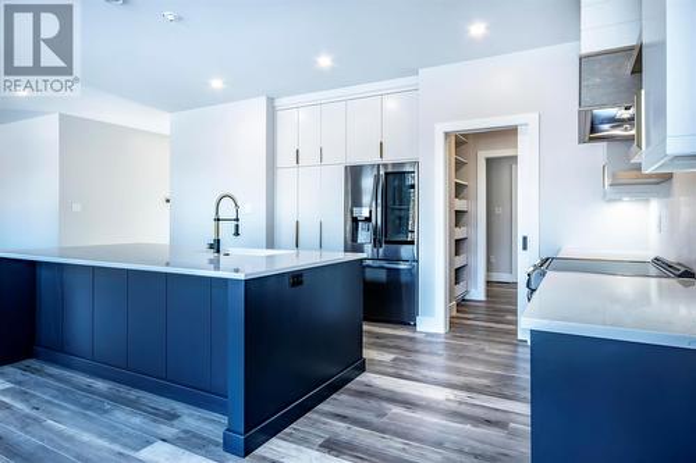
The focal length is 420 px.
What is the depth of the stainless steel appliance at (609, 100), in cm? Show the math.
Endpoints: (609, 50), (609, 141)
Actual span ≈ 37.3 cm
Apparent span = 141 - 50 = 91 px
Depth = focal length · actual span / apparent span = 420 · 37.3 / 91 = 172.2 cm
